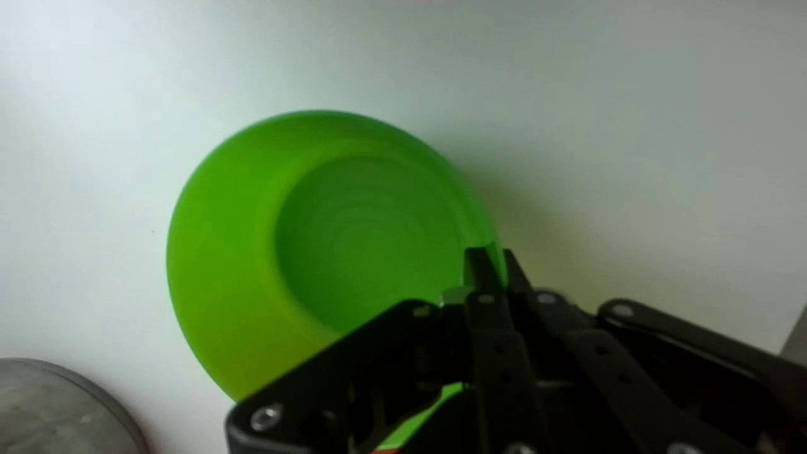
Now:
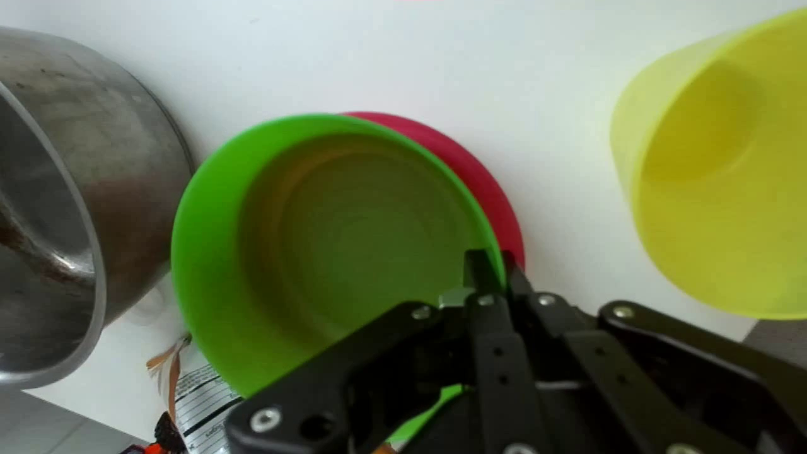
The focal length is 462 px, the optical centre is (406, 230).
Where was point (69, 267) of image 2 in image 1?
out of view
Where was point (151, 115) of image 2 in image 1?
[101, 430]
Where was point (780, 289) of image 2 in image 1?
out of view
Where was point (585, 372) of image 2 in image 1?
on the gripper
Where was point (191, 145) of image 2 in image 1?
[143, 430]
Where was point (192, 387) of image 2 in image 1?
out of view
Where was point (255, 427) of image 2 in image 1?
on the gripper
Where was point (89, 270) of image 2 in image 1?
out of view
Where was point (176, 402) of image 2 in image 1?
out of view
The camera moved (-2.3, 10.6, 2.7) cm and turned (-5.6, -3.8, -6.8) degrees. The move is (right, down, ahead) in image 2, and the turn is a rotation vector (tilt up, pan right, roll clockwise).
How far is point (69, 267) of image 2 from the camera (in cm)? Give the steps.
Same point in image 1: out of view, so can't triangulate
Depth ~ 26.5 cm
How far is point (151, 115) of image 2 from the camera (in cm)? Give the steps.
Same point in image 1: (101, 430)
Lens distortion: small
With the camera's turn undone = (101, 430) rotated by (5.6, 3.8, 6.8) degrees = (135, 339)
Disparity in y = 339 - 115 = 224 px
Pixels from centre = 339 - 230 = 109 px
Depth = (focal length * move down - pixels from centre * move ahead) / disparity = (462 * 10.6 - 109 * 2.7) / 224 = (4897.2 - 294.3) / 224 = 4602.9 / 224 = 20.5 cm
